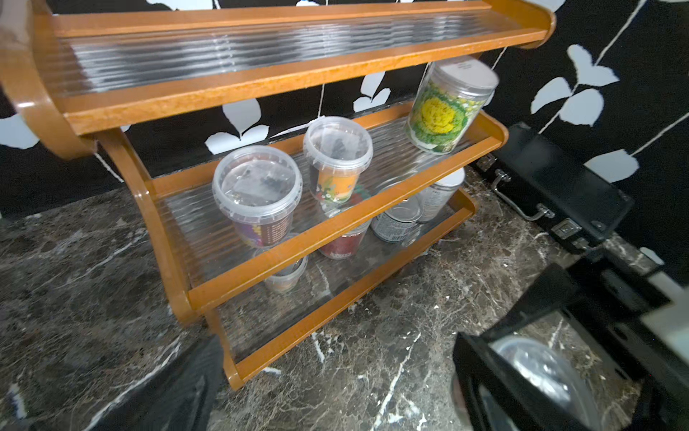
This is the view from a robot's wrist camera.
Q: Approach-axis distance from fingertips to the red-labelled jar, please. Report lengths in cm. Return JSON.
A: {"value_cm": 23.9}
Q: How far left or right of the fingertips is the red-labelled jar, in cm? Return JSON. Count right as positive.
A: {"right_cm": 0.4}
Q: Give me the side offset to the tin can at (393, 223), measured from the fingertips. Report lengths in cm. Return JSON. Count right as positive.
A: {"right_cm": 8.8}
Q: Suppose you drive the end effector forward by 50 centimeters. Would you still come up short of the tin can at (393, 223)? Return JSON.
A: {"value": false}
